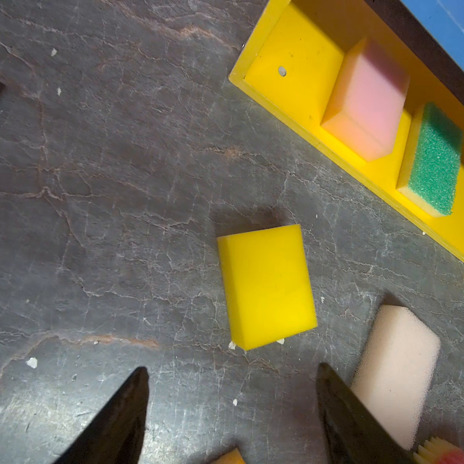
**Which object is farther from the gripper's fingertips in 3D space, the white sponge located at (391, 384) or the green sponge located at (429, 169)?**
the green sponge

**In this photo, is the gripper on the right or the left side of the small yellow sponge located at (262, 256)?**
left

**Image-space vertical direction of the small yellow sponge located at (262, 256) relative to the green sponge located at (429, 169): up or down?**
down

